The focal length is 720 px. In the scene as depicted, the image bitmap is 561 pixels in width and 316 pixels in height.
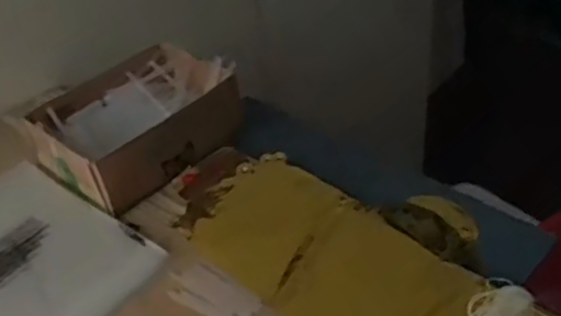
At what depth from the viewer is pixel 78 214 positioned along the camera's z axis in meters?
0.700

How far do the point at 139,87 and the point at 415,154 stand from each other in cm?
78.0

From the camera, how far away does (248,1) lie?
3.672 feet

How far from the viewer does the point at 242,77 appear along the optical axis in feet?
4.057

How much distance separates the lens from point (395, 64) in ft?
4.448

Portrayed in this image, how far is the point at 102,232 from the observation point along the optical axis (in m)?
0.677

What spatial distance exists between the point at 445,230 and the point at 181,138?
287 millimetres

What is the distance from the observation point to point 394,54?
134.5cm

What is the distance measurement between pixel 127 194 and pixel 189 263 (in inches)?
4.39

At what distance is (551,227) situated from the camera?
3.603 ft

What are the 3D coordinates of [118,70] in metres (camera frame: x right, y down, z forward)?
(-0.178, -0.095, 0.808)

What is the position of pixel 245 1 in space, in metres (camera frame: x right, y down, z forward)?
(-0.052, -0.235, 1.118)

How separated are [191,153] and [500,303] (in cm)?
34.8

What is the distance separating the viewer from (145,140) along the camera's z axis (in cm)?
72.2

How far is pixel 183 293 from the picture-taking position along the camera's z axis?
613 mm

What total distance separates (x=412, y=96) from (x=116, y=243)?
857 millimetres

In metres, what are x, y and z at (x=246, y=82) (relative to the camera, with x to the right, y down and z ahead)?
(-0.058, -0.128, 1.265)
